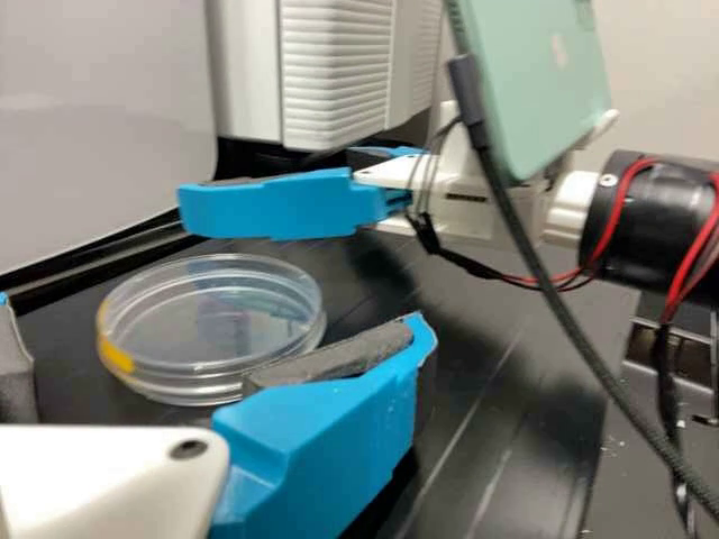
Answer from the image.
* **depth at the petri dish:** 21 centimeters.
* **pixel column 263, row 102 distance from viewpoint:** 38 centimeters.
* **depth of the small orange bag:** Small orange bag not visible.
